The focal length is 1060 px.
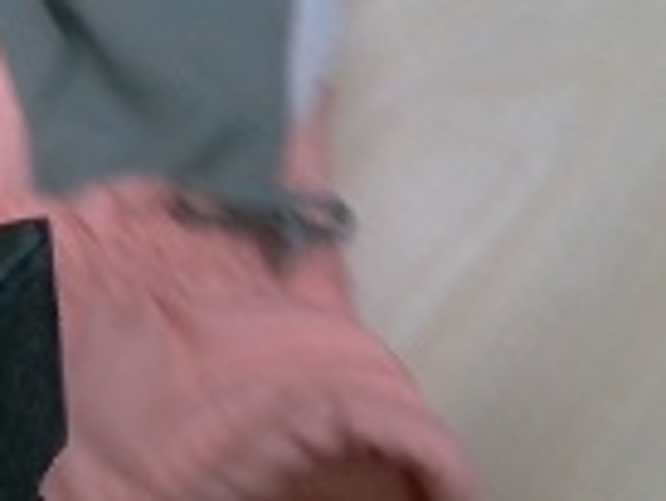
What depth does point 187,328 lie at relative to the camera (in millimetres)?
151

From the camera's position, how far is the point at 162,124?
0.184 meters

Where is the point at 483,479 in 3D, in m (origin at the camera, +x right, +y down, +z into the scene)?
(0.026, 0.039, 0.182)

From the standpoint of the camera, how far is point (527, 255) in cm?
20.4

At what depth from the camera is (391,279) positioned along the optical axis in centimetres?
20.0

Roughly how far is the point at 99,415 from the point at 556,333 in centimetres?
9.1

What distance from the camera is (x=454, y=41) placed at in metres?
0.229

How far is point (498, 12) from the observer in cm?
23.4

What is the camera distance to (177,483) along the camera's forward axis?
138 mm

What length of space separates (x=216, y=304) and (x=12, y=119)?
0.054 meters

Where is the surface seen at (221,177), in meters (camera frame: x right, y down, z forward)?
(-0.019, -0.012, 0.177)

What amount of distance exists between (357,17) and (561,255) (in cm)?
7.2

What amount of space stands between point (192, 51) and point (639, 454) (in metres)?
0.108

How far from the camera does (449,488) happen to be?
0.466 feet

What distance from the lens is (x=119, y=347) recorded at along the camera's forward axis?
0.489ft

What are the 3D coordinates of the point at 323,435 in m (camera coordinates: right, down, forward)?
(-0.001, 0.024, 0.137)

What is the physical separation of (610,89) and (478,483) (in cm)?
9.2
